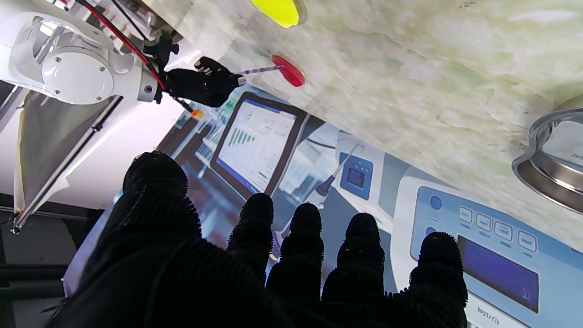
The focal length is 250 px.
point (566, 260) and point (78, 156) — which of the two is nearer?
point (566, 260)

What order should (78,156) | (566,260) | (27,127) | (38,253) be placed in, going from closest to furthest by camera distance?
(566,260) → (78,156) → (27,127) → (38,253)

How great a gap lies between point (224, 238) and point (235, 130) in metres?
0.431

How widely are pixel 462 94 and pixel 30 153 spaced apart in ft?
7.974

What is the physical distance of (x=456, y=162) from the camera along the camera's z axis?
0.403m

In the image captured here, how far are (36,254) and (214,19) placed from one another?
3.704m

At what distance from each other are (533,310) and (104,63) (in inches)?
31.43

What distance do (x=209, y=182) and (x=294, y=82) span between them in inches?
24.92

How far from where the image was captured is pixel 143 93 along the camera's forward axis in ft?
1.262

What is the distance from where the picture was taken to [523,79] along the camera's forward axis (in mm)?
177

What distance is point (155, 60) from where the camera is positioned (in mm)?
380

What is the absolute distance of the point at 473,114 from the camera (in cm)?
25.3

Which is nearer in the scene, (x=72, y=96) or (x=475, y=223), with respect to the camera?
(x=72, y=96)

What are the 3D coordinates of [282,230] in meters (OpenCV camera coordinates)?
(-0.019, 0.202, 0.755)

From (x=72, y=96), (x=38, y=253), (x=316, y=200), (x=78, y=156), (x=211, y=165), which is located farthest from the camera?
(x=38, y=253)

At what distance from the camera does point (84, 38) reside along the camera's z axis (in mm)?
322

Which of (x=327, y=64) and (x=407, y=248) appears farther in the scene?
(x=407, y=248)

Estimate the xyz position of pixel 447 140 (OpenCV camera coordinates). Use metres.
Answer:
(0.222, -0.032, 0.347)

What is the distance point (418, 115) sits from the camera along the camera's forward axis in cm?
33.2

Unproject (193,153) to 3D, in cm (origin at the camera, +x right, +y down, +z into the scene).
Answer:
(-42.3, -4.3, 110.8)

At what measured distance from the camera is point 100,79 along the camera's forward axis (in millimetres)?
338

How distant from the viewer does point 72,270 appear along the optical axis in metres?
1.139

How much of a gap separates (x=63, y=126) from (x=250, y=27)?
1.811 metres
